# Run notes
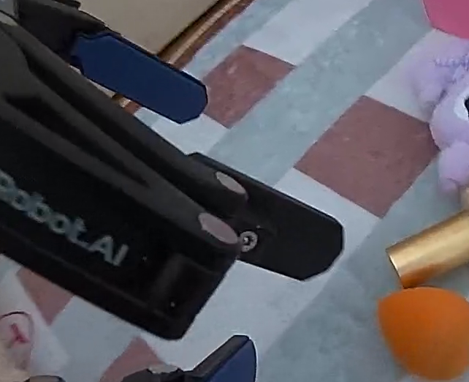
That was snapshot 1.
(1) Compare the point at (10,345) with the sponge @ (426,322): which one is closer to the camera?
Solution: The sponge @ (426,322) is nearer.
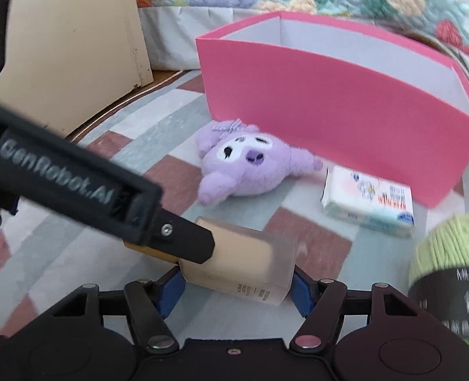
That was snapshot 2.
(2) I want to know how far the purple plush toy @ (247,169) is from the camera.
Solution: Roughly 18.8cm from the viewpoint.
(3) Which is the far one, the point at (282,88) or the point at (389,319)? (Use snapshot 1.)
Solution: My answer is the point at (282,88).
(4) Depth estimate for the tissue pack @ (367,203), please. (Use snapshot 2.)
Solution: 17.0cm from the camera.
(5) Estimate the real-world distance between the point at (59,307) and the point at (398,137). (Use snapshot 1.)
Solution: 23.0cm
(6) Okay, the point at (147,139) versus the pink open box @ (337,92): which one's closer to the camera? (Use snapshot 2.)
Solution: The pink open box @ (337,92) is nearer the lens.
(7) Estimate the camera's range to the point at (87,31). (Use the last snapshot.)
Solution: I'd estimate 24.6cm.
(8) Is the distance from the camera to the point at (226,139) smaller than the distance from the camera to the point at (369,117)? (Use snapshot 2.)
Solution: No
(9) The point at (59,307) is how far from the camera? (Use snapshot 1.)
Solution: Maybe 32.8cm.
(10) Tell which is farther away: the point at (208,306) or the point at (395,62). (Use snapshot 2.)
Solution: The point at (395,62) is further.
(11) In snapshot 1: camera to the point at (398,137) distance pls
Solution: That's 29.9cm.
